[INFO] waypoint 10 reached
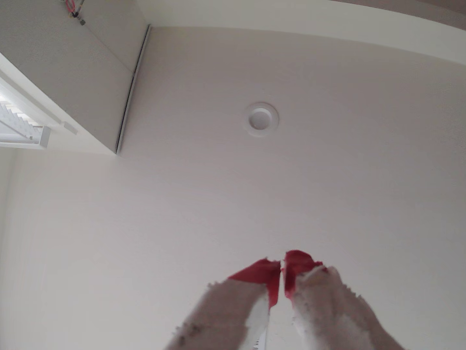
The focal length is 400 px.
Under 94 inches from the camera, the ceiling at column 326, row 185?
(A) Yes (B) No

A

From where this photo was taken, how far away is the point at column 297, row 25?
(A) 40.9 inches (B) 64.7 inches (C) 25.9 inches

A

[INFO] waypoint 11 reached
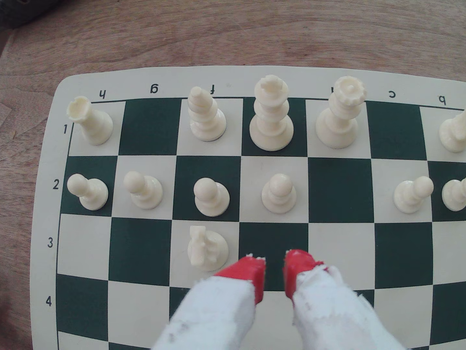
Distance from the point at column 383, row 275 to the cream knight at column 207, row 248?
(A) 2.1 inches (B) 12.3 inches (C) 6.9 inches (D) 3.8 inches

D

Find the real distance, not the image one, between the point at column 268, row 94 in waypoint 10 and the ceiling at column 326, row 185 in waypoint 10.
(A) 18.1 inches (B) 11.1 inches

B

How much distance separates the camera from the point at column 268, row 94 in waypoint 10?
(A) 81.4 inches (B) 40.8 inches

B

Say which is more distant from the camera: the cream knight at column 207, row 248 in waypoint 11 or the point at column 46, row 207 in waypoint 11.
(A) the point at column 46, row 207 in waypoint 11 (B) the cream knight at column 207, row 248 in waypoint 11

A

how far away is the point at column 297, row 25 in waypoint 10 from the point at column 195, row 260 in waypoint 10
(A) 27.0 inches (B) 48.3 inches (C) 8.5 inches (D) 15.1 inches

A

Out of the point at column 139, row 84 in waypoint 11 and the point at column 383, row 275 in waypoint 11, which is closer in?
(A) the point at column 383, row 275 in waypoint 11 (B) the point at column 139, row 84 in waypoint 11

A

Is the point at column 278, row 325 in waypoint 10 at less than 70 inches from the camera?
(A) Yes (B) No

A

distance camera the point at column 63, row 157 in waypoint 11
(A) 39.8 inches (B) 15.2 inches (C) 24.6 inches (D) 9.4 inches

D

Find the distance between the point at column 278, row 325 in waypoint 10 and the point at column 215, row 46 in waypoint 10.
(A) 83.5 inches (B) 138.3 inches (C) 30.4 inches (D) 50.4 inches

C

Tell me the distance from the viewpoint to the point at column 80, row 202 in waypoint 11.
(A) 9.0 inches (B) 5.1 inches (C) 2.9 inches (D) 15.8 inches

A

